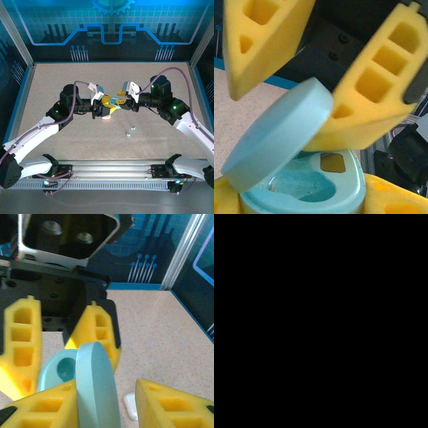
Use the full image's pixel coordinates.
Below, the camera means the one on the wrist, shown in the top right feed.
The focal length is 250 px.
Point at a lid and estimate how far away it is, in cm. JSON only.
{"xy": [277, 134], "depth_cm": 5.9}
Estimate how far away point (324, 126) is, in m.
0.078
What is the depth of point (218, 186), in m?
0.074
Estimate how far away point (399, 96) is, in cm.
8.2
